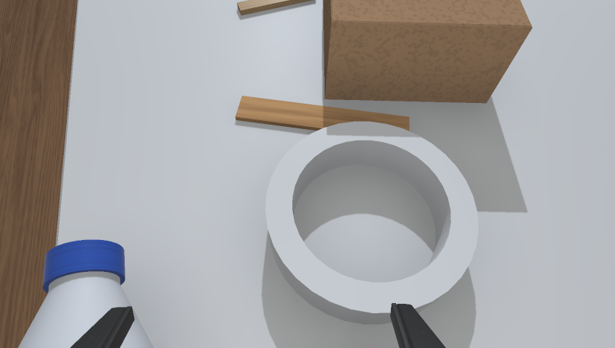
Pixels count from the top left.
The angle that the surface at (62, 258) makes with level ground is 10°.
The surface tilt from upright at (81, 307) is 61°.
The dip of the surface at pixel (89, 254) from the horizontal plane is 28°.
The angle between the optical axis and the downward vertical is 32°.
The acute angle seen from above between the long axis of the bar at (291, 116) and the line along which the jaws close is 9°.
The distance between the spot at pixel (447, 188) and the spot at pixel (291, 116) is 10.2cm.
